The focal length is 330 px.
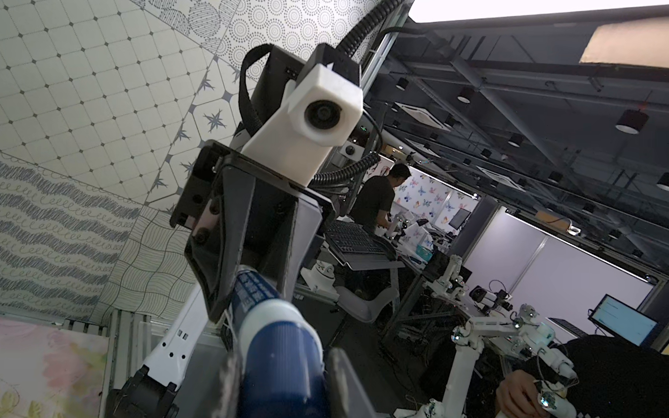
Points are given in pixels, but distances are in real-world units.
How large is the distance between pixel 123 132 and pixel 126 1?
22.6cm

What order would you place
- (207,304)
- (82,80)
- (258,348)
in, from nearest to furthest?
(258,348)
(207,304)
(82,80)

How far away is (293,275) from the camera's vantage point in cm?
18.3

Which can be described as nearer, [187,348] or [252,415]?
[252,415]

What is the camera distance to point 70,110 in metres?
0.542

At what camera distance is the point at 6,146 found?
1.685 ft

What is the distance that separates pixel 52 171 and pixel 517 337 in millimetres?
1126

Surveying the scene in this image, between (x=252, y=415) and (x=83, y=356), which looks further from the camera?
(x=83, y=356)

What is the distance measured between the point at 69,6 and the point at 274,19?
375mm

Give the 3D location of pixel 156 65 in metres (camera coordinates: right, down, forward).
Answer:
(-0.345, -0.262, 0.586)

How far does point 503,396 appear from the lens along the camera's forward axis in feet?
2.919

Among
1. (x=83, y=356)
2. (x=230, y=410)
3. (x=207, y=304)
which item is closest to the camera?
(x=230, y=410)

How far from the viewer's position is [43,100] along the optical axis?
516 mm

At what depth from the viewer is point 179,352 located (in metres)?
0.487

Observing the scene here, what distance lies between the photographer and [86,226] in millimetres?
635

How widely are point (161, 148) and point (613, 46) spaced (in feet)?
2.414

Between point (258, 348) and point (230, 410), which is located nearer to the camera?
point (230, 410)

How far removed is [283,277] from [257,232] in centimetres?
4.6

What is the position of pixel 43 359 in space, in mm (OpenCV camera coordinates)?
(-521, 254, 545)

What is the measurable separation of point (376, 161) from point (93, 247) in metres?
0.669

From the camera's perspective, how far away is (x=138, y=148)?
62.7 centimetres

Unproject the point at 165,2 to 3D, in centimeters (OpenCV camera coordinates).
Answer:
(-31.3, -35.9, 55.4)

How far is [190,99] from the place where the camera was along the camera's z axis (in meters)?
0.642
